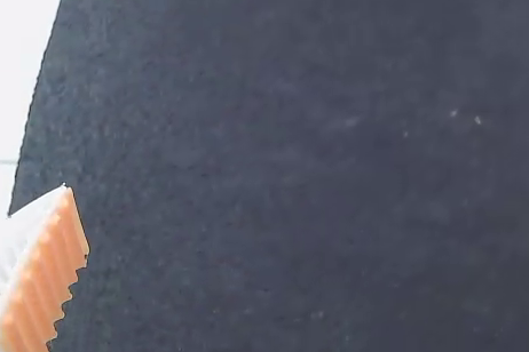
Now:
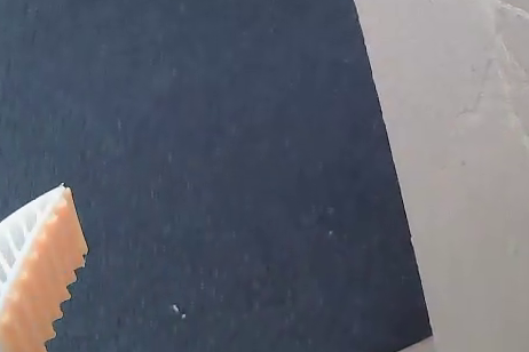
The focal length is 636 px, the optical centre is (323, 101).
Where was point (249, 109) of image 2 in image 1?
out of view
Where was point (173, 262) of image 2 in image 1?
out of view
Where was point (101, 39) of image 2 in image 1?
out of view
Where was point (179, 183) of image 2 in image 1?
out of view
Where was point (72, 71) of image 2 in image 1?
[498, 10]
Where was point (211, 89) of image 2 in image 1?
out of view
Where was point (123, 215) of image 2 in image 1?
out of view
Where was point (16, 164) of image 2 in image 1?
[458, 52]
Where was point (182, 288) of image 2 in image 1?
out of view
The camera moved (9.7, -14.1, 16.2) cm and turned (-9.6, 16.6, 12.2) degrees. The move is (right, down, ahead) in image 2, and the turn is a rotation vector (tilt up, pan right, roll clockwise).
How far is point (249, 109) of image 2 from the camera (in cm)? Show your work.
Match in image 1: out of view, so can't triangulate
Estimated depth ≈ 29.6 cm
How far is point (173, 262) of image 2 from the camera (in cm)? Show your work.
Match in image 1: out of view, so can't triangulate
Estimated depth ≈ 26.0 cm
